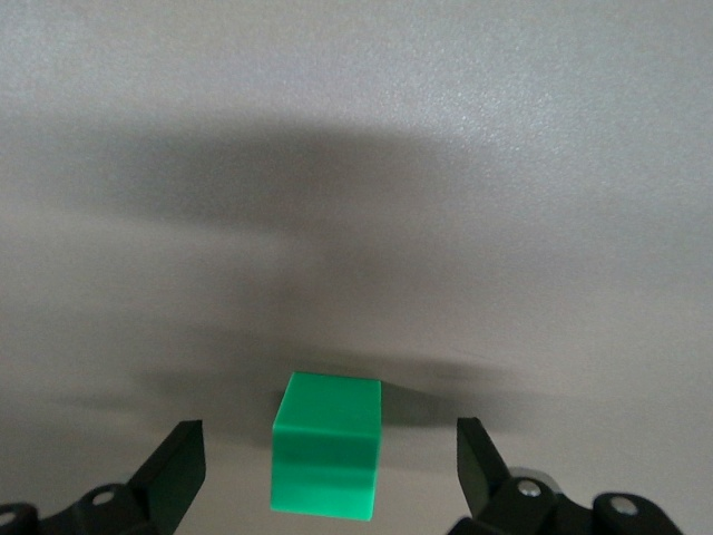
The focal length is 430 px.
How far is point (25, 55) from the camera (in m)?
0.141
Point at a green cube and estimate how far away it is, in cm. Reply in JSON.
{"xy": [328, 422], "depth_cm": 14.2}
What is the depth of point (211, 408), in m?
0.177
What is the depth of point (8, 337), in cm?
17.1
